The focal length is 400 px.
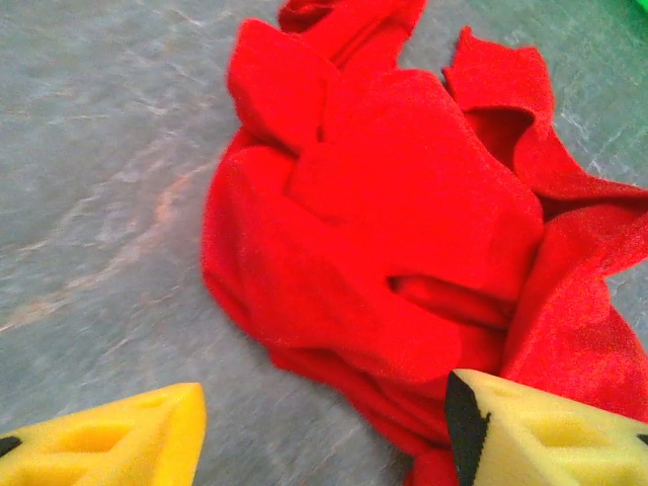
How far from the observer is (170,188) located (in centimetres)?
21.9

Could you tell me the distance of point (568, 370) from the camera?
154 millimetres

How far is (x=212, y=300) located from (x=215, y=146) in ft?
0.306

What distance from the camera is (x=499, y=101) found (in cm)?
25.5

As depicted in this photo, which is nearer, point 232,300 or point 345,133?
point 345,133

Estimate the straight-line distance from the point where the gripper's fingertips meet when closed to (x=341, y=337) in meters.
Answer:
0.048

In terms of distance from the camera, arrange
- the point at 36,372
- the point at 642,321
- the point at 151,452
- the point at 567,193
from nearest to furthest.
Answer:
the point at 151,452, the point at 36,372, the point at 567,193, the point at 642,321

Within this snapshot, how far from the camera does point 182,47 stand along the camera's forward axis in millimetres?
261

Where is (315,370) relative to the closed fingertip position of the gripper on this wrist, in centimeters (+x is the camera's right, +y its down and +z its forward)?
(-0.3, 2.1, 8.3)

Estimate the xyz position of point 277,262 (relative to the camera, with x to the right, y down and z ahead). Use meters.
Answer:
(-0.015, 0.007, 0.141)

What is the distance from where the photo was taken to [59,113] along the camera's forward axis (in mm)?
225

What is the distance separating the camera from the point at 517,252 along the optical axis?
154mm

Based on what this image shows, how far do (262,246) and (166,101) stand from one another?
151 mm

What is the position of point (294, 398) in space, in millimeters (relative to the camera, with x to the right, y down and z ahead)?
(-12, 73, 187)

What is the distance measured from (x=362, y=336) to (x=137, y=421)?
8.2 cm

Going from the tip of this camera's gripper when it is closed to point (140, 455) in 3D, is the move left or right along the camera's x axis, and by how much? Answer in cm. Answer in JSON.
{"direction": "left", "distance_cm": 3.0}

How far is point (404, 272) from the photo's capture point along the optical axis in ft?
0.471

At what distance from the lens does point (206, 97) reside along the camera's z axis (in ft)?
0.813

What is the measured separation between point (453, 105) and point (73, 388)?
0.646 feet

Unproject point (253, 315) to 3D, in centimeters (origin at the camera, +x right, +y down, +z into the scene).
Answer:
(-2.6, 2.9, 16.0)

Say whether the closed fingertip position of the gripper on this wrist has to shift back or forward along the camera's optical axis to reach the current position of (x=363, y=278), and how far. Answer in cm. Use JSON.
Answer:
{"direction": "forward", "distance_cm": 4.1}

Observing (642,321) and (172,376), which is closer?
(172,376)

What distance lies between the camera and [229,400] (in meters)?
0.182

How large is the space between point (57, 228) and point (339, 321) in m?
0.156

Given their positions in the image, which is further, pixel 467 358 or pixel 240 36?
pixel 240 36

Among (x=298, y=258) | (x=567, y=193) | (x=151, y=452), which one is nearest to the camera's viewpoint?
(x=151, y=452)

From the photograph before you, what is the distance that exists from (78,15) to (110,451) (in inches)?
11.49
